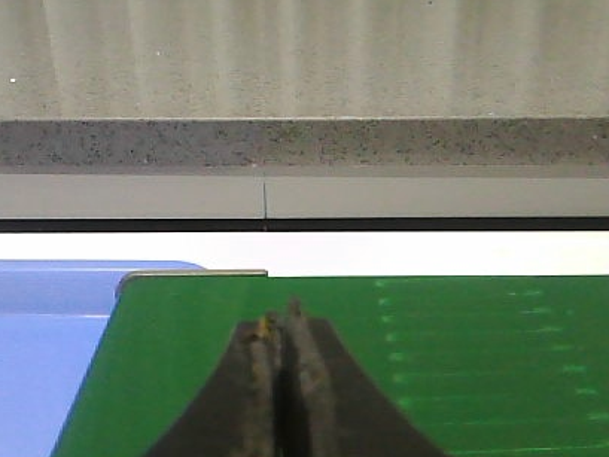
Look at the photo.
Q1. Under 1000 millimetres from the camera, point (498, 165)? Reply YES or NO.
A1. YES

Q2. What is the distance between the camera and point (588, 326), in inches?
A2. 13.7 inches

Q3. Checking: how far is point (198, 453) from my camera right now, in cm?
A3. 7.8 centimetres

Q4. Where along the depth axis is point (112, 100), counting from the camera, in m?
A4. 0.584 metres

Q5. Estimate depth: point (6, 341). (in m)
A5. 0.446 metres

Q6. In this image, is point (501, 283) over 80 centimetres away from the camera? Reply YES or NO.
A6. NO

